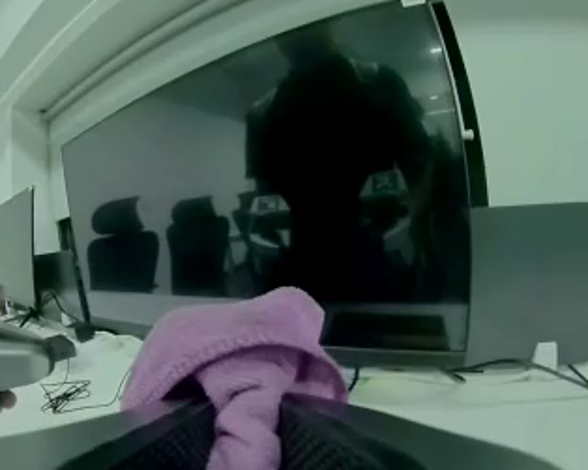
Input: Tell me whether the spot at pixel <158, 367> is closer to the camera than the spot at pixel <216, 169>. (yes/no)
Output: Yes.
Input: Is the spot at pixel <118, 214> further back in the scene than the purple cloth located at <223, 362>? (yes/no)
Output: Yes.
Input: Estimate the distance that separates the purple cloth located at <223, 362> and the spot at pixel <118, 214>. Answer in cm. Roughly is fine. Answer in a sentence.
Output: It's about 39 centimeters.
